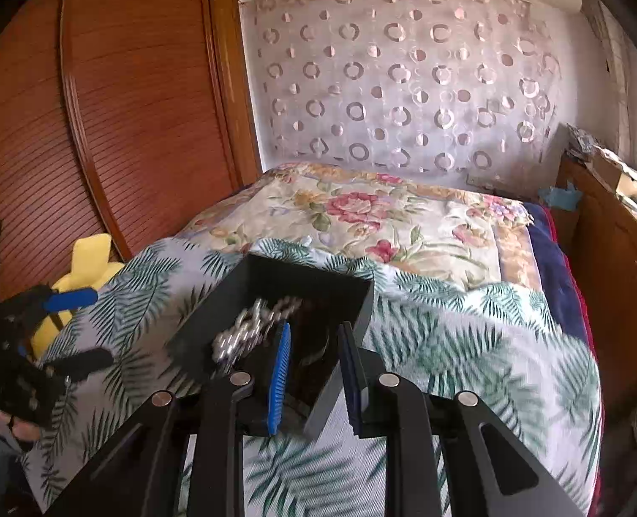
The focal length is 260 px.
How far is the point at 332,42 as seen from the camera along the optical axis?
1374mm

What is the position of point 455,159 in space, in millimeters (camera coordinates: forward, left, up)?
(1574, -975, 708)

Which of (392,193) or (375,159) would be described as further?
(375,159)

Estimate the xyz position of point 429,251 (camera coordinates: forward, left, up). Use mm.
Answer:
(752, -341, 22)

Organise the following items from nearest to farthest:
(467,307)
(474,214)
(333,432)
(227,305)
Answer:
(333,432), (227,305), (467,307), (474,214)

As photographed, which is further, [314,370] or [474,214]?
[474,214]

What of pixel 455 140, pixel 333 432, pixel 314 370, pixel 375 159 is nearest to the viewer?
pixel 333 432

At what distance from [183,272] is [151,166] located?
0.752m

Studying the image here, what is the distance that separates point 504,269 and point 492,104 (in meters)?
1.337

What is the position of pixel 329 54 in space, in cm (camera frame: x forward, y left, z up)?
(144.4, -8.4, 146.6)

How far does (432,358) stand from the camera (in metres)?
0.198

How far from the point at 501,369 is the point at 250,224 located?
2.828ft

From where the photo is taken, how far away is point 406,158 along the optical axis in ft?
5.669

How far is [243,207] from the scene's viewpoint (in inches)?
39.06

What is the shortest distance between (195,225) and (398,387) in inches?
38.11

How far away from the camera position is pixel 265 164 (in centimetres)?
223.6

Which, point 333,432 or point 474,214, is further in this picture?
point 474,214

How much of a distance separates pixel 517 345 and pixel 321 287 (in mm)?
203

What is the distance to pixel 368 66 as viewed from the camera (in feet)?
4.649

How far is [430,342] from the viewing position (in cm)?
21.1

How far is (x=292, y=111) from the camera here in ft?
6.025

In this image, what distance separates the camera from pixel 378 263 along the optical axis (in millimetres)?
689

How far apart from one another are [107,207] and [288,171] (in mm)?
867
